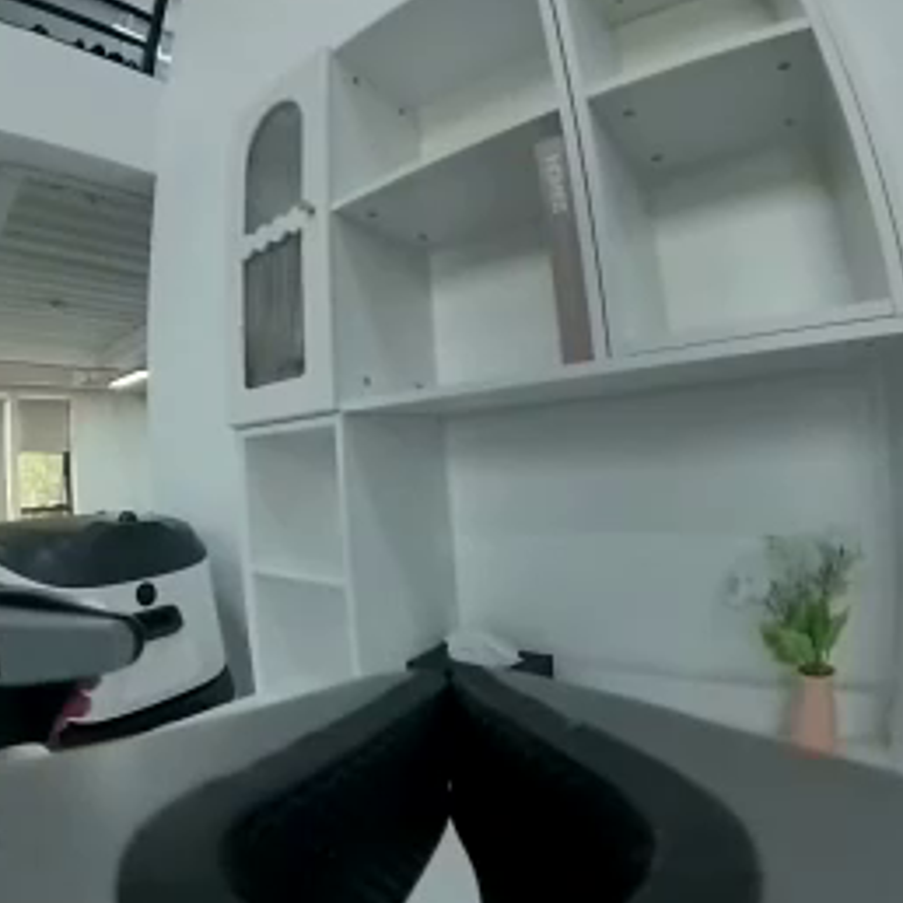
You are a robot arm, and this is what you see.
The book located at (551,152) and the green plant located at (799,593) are 0.572 meters apart.
